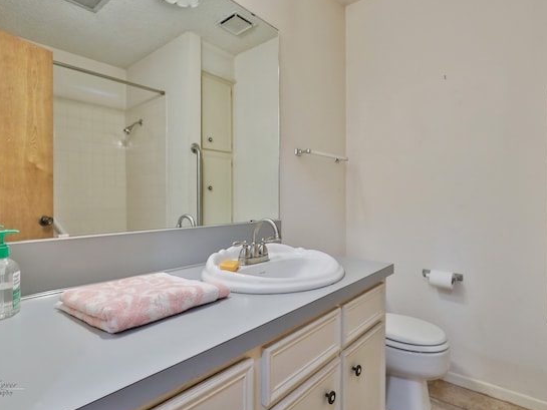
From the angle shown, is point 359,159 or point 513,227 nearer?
point 513,227

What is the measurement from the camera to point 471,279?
5.76 ft

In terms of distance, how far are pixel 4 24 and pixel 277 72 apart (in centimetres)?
112

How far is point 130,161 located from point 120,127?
0.38 feet

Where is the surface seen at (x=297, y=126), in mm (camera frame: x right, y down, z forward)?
(134, -446, 1765)

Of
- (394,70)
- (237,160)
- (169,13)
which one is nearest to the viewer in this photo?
(169,13)

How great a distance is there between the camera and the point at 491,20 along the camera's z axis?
5.48 ft

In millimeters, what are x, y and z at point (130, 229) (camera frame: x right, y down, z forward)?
(-486, 82, 1036)

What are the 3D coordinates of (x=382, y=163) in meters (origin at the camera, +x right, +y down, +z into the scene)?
(0.71, -0.27, 2.06)

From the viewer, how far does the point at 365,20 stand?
2101mm

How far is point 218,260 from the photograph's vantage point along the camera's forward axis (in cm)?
107

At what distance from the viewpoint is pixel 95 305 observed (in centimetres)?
63

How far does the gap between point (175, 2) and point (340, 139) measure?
1.32m

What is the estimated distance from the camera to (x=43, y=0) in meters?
0.88

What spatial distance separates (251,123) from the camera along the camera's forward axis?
1.55 m

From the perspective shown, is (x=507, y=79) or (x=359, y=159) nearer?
(x=507, y=79)

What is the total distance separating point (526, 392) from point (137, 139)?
2184mm

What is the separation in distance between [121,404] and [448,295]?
1865 mm

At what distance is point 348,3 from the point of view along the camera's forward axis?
215 cm

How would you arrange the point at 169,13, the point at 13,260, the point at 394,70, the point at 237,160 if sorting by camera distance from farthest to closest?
1. the point at 394,70
2. the point at 237,160
3. the point at 169,13
4. the point at 13,260

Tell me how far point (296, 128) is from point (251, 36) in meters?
0.52

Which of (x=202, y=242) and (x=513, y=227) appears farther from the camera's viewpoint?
(x=513, y=227)

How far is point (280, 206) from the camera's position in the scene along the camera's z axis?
1.63 m
